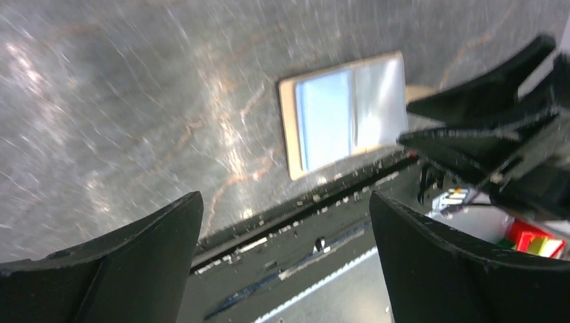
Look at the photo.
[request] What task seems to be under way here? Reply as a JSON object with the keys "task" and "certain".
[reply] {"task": "handling a flat rectangular item on a speckled surface", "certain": false}
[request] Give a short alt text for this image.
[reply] Flat tan-edged item on speckled grey surface
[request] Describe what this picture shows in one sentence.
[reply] A flat, light-coloured rectangular item with a tan border lies on a dark grey speckled surface, with black gripper fingers at the bottom and another black, finger-like device at the right.
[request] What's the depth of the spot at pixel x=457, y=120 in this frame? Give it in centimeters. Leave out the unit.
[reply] 29.3
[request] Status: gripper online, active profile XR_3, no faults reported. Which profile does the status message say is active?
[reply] The active profile is XR_3.
